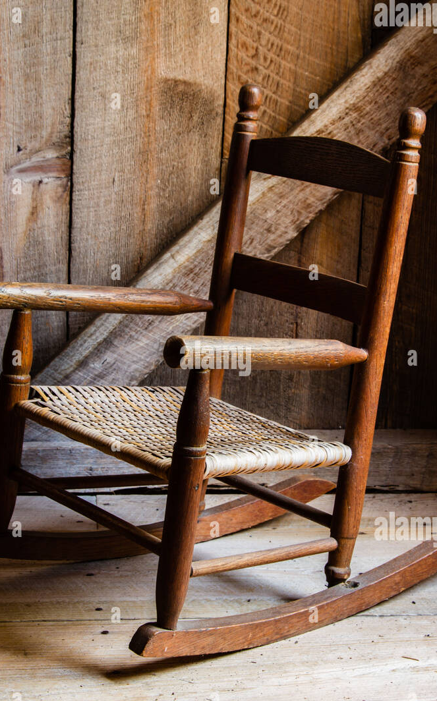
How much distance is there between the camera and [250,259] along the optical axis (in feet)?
5.38

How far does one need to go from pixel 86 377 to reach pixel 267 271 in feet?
1.73

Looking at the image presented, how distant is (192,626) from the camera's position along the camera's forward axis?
126 cm

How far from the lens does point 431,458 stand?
209cm

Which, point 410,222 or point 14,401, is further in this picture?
point 410,222

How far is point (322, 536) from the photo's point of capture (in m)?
1.83

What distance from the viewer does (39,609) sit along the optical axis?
143cm

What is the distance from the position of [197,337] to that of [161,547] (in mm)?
314

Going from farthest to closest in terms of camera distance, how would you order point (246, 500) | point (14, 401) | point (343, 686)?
point (246, 500)
point (14, 401)
point (343, 686)

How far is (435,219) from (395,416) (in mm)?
486

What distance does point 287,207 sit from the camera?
1.93 m

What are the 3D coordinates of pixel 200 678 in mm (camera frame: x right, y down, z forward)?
(-27, 490, 1260)

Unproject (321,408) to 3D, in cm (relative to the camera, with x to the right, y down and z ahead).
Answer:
(25, 14, 211)

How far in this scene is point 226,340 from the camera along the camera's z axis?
1.18m

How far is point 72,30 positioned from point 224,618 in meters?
1.26

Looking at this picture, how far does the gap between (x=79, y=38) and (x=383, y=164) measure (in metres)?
0.80

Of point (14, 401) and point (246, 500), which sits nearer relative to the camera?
point (14, 401)

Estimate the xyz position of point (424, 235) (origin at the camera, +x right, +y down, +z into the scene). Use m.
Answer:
(0.49, -0.27, 2.06)

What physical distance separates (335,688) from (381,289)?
0.62 metres

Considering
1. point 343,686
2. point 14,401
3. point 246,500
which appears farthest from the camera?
point 246,500

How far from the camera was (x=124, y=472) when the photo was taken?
2.02 metres

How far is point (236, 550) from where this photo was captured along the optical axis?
5.57 feet

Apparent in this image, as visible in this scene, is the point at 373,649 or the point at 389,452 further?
the point at 389,452
